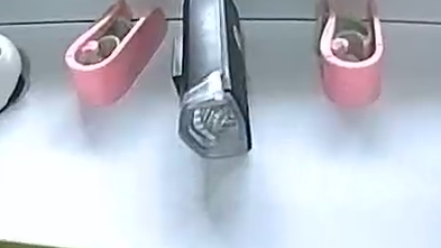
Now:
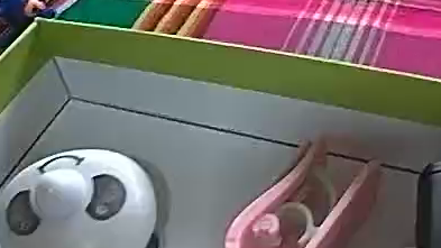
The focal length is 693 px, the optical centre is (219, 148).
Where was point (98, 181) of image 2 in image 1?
out of view
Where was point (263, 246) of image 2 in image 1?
[88, 56]
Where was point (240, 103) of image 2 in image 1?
out of view
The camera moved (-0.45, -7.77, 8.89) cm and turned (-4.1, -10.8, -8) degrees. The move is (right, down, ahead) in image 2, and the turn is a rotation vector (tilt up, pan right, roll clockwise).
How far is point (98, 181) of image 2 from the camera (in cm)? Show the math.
Match in image 1: out of view, so can't triangulate
Depth by eye ≈ 17.9 cm
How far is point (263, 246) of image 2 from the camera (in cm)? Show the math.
Match in image 1: (88, 56)
Lens distortion: small
With the camera's turn undone = (88, 56) rotated by (4.1, 10.8, 8) degrees = (236, -1)
Disparity in y = -1 - 246 = -247 px
Pixels from centre = -1 - 148 = -149 px
Depth = (focal length * move down - pixels from centre * move ahead) / disparity = (693 * (-7.77) - (-149) * 8.89) / (-247) = (-5384.61 - (-1324.61)) / (-247) = -4060 / (-247) = 16.4 cm
